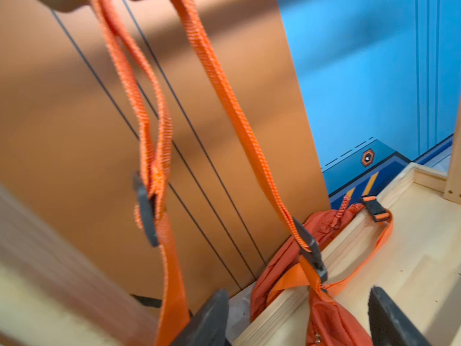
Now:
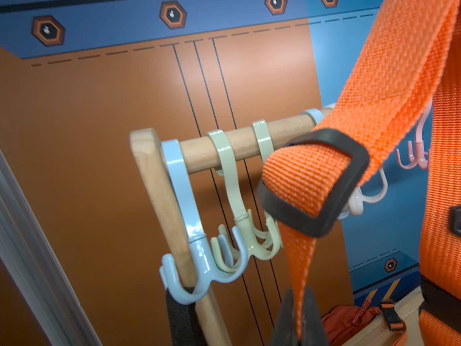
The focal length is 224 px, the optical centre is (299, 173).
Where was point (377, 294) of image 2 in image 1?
[355, 193]
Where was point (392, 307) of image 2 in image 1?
[375, 198]
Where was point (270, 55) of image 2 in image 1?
out of view
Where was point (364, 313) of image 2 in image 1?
[344, 213]
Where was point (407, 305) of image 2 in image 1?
[390, 194]
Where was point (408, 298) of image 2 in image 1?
[390, 186]
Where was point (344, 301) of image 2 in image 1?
[319, 207]
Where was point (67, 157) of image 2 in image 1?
out of view
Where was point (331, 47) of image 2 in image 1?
out of view
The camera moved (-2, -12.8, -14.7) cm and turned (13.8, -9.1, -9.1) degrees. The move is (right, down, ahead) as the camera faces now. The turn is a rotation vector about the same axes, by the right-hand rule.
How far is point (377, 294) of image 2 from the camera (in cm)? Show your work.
In image 1: (355, 193)
Lens distortion: small, but non-square pixels can throw off triangulation
Depth by eye ~ 67.9 cm
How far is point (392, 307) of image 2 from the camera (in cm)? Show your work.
In image 1: (375, 198)
Lens distortion: small, but non-square pixels can throw off triangulation
Depth by eye ~ 58.0 cm
